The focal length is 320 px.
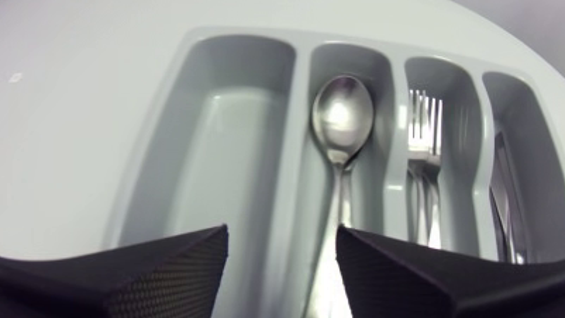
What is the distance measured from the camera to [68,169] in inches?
8.68

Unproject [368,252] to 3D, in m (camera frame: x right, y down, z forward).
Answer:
(0.026, 0.028, 0.092)

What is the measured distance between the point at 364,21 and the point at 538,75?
23.6 cm

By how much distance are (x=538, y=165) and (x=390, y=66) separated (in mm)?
137

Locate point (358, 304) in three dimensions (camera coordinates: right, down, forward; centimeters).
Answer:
(2.6, 5.0, 10.0)

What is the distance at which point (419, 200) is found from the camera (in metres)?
0.198

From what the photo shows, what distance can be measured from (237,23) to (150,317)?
0.313 m

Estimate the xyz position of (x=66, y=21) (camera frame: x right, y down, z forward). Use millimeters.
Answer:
(-303, -190, 344)

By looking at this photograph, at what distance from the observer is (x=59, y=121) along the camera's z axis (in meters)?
0.248

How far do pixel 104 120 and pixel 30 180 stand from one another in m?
0.089

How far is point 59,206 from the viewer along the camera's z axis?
0.203m

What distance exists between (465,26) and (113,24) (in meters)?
0.441

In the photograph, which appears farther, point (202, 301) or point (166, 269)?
point (202, 301)

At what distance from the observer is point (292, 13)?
32.8 centimetres

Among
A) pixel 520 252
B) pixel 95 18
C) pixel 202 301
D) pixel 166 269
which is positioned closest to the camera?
pixel 166 269

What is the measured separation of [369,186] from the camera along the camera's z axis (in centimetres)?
20.6

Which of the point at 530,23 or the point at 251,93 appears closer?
the point at 251,93

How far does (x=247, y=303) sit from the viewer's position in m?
0.172

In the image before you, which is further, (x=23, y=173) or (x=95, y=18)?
(x=95, y=18)

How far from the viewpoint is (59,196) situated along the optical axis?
20.8 centimetres

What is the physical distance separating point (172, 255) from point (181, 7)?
345 mm

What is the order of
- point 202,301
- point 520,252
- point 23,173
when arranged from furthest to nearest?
point 23,173
point 520,252
point 202,301

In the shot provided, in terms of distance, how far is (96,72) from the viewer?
0.281 m
